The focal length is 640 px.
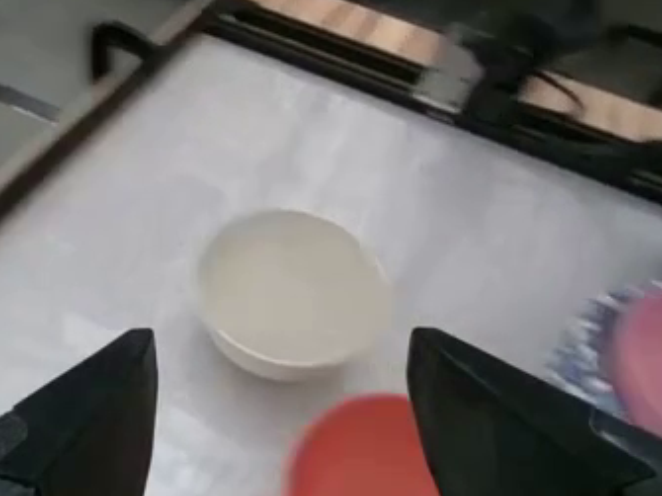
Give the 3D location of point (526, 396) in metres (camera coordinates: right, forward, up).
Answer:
(0.023, 0.084, -0.018)

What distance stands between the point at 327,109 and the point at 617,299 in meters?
0.41

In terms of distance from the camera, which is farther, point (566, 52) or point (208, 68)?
point (208, 68)

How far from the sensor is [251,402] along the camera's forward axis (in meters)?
0.52

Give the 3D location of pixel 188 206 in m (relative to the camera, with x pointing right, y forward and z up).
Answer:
(-0.146, 0.640, 0.042)

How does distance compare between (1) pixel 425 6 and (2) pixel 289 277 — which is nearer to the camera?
(2) pixel 289 277

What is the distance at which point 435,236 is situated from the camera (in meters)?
0.69

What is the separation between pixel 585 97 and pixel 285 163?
1.461 feet

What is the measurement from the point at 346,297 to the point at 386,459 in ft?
0.43

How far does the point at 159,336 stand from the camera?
53.2 centimetres

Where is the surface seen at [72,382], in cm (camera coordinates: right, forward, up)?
(-3.4, 7.9, -1.8)

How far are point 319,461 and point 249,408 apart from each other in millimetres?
85

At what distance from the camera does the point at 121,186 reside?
634 mm

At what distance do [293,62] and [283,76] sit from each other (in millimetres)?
29

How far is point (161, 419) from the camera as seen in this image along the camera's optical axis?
0.48 m

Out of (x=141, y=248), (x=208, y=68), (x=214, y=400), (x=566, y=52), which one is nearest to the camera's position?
(x=214, y=400)

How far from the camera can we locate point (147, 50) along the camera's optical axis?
75.6 centimetres

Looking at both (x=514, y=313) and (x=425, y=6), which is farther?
(x=425, y=6)

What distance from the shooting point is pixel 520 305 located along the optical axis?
2.154ft

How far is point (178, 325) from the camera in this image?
54.5 cm

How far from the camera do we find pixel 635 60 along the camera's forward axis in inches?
111.62

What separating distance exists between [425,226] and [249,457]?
1.062 ft

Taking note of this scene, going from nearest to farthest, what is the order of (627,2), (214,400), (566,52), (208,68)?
(214,400) → (566,52) → (208,68) → (627,2)
